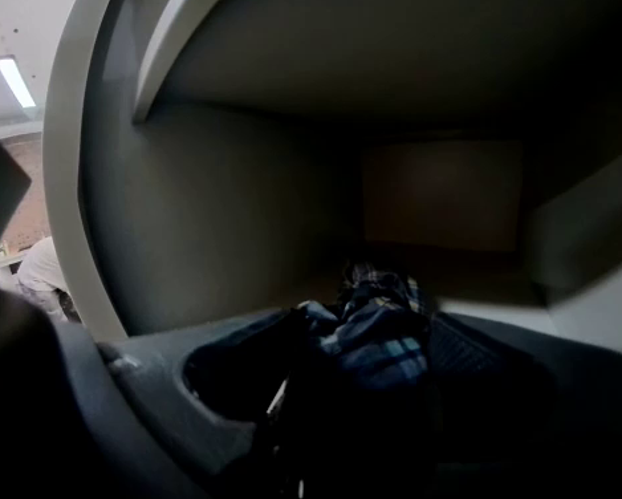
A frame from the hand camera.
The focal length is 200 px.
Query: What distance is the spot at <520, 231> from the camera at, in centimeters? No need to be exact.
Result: Approx. 21 cm.
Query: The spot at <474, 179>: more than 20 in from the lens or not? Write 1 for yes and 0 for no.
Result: 0
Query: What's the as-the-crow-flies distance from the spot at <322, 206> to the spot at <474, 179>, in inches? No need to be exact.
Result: Approx. 11 in.
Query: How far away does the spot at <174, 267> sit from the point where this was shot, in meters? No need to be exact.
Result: Approx. 0.16 m.
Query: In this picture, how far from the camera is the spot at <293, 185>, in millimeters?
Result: Approx. 254 mm.
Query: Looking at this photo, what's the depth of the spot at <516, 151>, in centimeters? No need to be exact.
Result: Approx. 19 cm.
